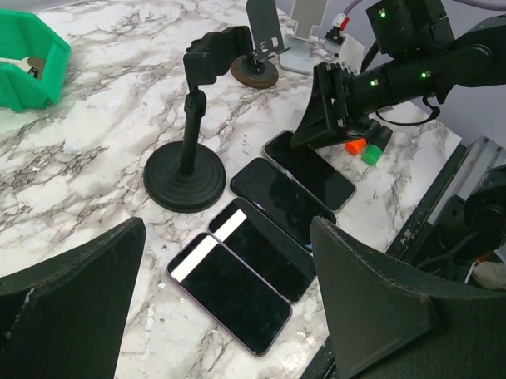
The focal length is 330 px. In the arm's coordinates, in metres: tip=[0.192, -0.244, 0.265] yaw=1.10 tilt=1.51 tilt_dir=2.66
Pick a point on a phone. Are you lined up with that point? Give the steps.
Phone: at (215, 277)
Going straight down, the gripper lands at: (185, 337)
Gap right in the picture ≈ 0.028 m
Gap up in the picture ≈ 0.065 m
Picture right, in the arm's axes = (cos(yaw), sin(yaw)) = (cos(1.10), sin(1.10)) = (0.454, 0.891)
Picture up, in the arm's axes = (-sin(yaw), cos(yaw)) = (-0.891, 0.454)
Move = gap right · picture right + gap up · picture up = 0.028 · (0.454, 0.891) + 0.065 · (-0.891, 0.454) = (-0.045, 0.054) m
New position = tip + move = (0.192, -0.244) + (-0.045, 0.054) = (0.147, -0.190) m
Length of the move = √((-0.045)² + 0.054²) = 0.070 m
Lined up (within 0.02 m)? 0.070 ≥ 0.02, so no
